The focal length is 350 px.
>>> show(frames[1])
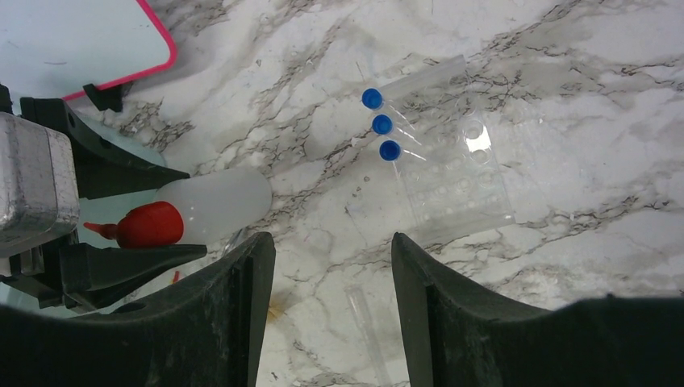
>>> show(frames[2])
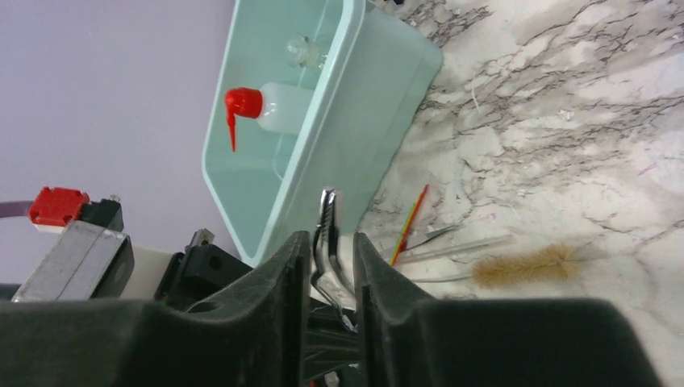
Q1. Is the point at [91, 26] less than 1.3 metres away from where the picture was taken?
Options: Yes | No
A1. Yes

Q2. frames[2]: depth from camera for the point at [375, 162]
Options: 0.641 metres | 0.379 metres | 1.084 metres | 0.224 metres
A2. 0.379 metres

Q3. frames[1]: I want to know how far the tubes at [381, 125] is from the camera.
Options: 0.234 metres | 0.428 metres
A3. 0.234 metres

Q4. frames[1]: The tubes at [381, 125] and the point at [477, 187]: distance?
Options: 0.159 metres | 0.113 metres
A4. 0.113 metres

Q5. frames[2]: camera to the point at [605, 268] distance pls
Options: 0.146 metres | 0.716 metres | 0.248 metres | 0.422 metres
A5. 0.248 metres

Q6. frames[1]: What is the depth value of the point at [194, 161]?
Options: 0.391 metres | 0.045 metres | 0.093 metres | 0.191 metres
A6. 0.391 metres

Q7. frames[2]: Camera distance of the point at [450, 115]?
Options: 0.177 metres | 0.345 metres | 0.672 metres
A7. 0.345 metres

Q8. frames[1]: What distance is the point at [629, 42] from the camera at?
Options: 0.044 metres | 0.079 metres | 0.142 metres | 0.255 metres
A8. 0.255 metres

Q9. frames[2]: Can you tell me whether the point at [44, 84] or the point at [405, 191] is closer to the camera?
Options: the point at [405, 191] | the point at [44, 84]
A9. the point at [405, 191]

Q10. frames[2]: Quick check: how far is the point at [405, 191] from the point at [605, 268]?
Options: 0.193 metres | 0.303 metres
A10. 0.193 metres

